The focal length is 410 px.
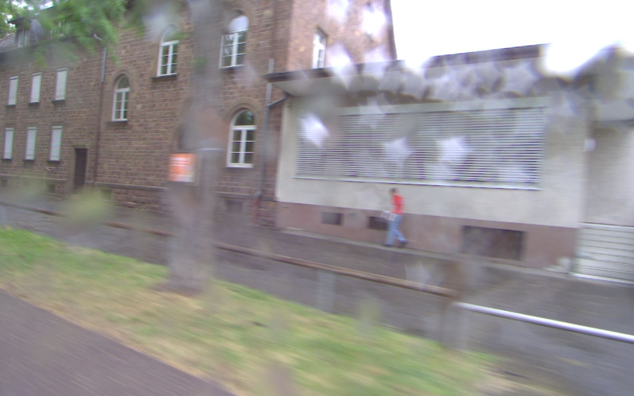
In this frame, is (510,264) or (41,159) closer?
(510,264)

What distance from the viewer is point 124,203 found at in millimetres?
18651

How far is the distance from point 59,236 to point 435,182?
9986mm

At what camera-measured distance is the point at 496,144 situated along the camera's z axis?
458 inches

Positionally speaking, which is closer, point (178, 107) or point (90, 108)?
point (178, 107)

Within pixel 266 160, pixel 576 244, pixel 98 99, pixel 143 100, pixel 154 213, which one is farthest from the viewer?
pixel 98 99

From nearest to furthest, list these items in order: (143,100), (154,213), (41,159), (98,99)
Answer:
(154,213), (143,100), (98,99), (41,159)

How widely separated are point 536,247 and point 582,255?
3.35 feet

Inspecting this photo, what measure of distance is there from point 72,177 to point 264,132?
12.6m

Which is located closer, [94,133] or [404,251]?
[404,251]

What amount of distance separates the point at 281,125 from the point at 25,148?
18257 mm

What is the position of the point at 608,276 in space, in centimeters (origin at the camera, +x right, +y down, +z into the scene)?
(659, 173, 969)

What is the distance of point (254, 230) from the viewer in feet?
43.8

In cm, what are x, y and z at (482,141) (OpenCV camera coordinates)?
(458, -151, 1182)

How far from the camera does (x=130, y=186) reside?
18560 millimetres

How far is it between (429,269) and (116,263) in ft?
21.3

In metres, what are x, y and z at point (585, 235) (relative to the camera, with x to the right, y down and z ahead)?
(7.11, 0.97, 11.35)

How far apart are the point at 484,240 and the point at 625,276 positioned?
310cm

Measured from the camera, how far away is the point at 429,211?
12328 mm

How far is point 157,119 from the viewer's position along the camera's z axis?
18.2 metres

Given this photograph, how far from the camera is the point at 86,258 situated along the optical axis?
20.4 feet

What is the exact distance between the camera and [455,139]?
1214 cm

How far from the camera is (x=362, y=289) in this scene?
21.9 ft
